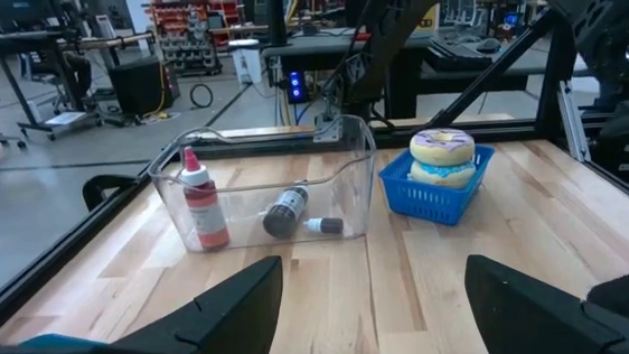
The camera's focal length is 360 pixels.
[request] Of the left or right border of the picture, which does the blue basket at <434, 192> sit nearer to?
A: right
B: left
[reply] A
[request] If a vertical line through the gripper splits the frame and I delete the piece holding the frosted donut at <441, 150>, is it the right or left piece that gets deleted?
A: left
B: right
[reply] B
[request] If the camera panned right, would the blue basket at <434, 192>'s distance from the centre of the view grow?
A: yes
B: no
[reply] B
